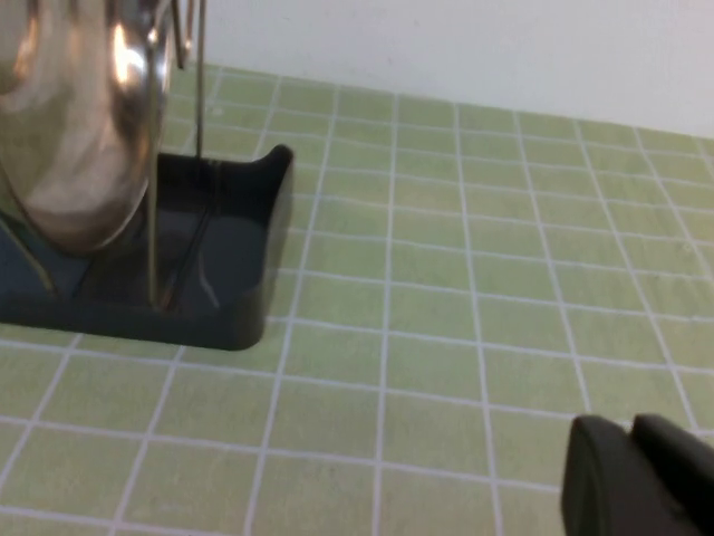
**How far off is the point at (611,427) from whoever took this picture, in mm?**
~108 millimetres

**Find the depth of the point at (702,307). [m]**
~0.401 metres

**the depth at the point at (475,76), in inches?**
~21.7 inches

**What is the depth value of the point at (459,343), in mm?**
~356 millimetres

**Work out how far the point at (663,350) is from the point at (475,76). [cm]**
~28.0 centimetres

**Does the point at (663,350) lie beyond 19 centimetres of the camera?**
yes

